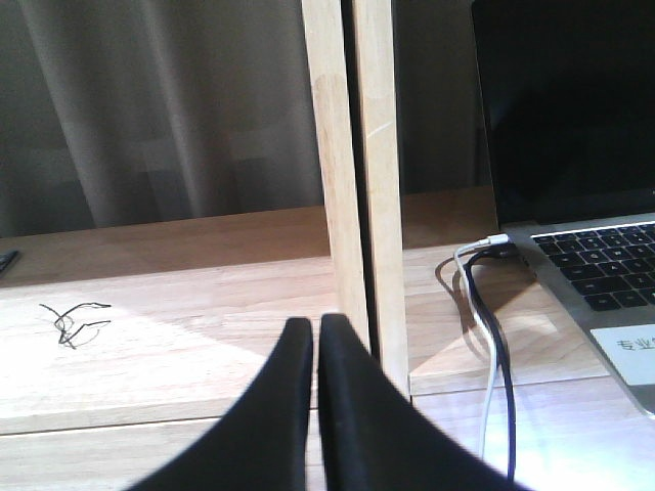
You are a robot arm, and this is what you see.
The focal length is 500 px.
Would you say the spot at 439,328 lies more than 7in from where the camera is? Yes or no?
yes
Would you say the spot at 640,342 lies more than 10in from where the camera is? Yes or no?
yes
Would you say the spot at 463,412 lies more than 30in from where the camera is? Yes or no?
no
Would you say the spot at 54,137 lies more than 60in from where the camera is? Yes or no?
no
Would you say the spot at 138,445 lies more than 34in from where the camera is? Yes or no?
no
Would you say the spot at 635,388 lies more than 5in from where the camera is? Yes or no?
yes
